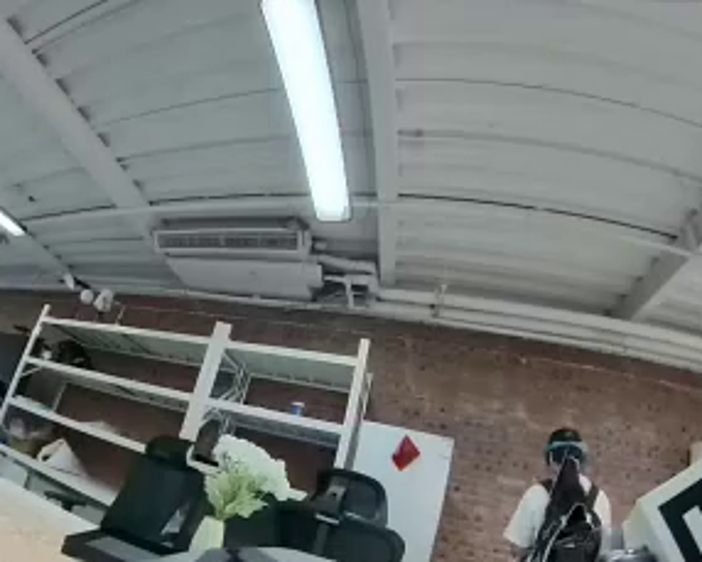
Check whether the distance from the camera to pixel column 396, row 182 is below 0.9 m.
no
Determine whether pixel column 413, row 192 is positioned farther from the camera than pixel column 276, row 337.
no
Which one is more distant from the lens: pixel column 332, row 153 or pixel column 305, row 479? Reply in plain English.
As for pixel column 332, row 153 and pixel column 305, row 479, the farther away is pixel column 305, row 479.
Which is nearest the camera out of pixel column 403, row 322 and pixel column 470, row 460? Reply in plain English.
Of pixel column 403, row 322 and pixel column 470, row 460, the camera is closer to pixel column 470, row 460.
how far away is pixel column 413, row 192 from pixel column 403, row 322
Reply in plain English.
Taking depth into account, pixel column 403, row 322 and pixel column 413, row 192 are 1.06 m apart.
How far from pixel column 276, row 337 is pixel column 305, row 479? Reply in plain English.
The distance of pixel column 305, row 479 from pixel column 276, row 337 is about 1.20 m.
